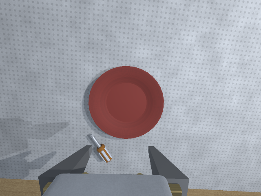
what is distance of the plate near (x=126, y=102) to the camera 31.9 cm
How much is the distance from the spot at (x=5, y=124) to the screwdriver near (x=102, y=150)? 29.9 cm
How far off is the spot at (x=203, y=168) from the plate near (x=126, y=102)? 35.3 cm
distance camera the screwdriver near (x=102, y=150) 32.7 cm
